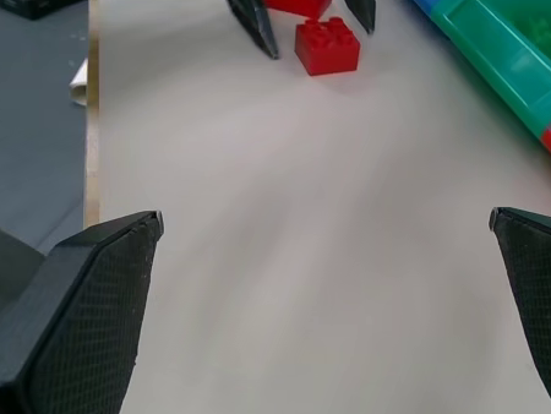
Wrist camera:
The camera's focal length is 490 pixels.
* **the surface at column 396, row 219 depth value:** 8.2 inches
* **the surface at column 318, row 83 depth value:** 10.9 inches
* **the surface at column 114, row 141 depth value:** 9.4 inches
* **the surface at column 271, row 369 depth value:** 6.5 inches
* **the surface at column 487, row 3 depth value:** 10.9 inches
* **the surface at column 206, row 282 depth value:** 7.4 inches
